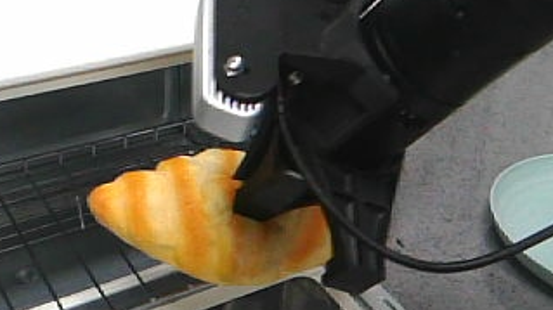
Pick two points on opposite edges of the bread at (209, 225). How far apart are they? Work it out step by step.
True size: about 5.5 cm
Edge pixels: (186, 273), (233, 178)
Size in pixels = sqrt((233 - 186)^2 + (273 - 178)^2) = 106 px
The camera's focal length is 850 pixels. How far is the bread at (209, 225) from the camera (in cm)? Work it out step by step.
Depth = focal length * true size / size in pixels = 850 * 5.5 / 106 = 44.1 cm
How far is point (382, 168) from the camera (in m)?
0.365
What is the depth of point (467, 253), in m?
0.637
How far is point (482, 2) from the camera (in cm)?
30.4
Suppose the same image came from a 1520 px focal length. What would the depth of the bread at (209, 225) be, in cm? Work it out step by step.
Depth = focal length * true size / size in pixels = 1520 * 5.5 / 106 = 78.9 cm
